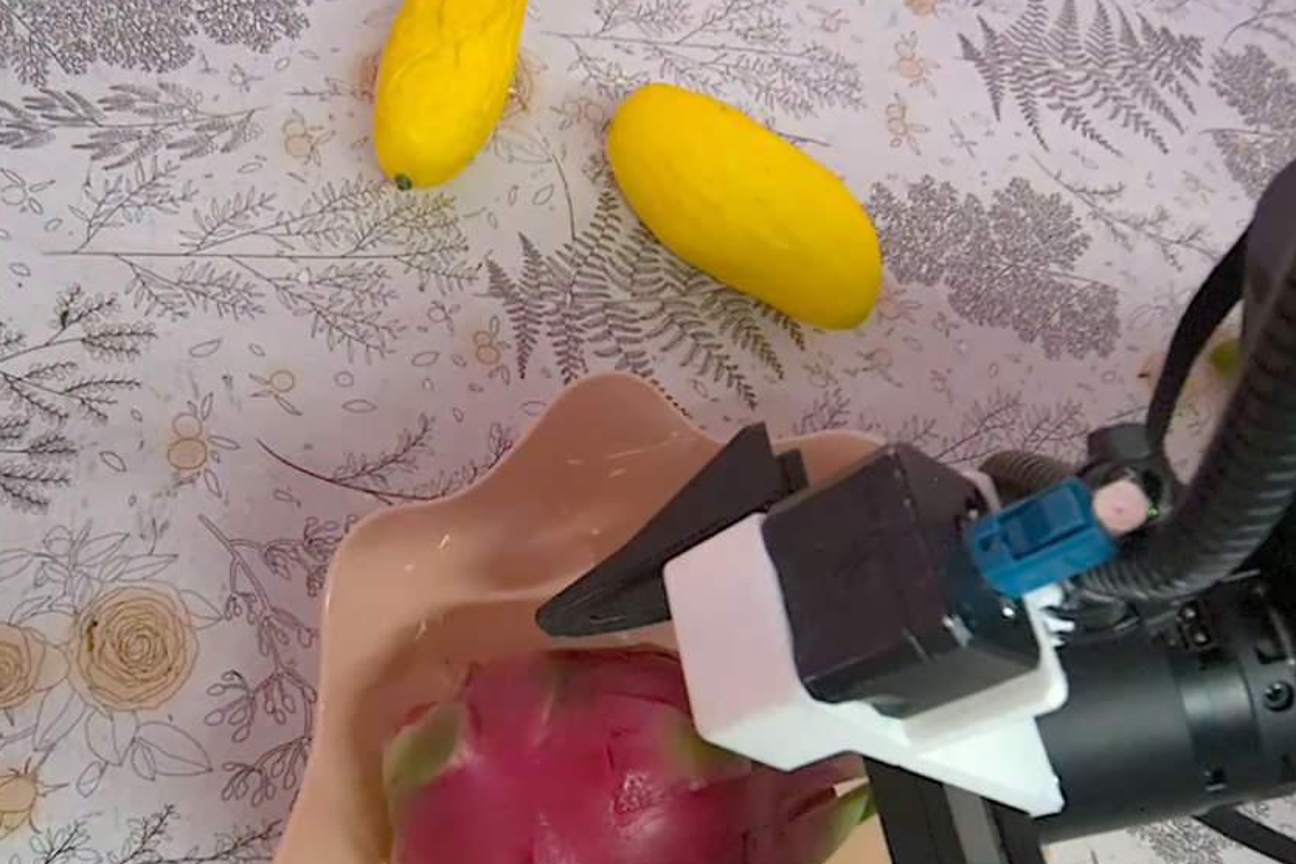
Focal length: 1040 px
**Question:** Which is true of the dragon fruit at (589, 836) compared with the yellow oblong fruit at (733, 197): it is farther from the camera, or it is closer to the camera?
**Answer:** closer

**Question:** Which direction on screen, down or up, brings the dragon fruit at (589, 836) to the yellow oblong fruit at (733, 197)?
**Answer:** up

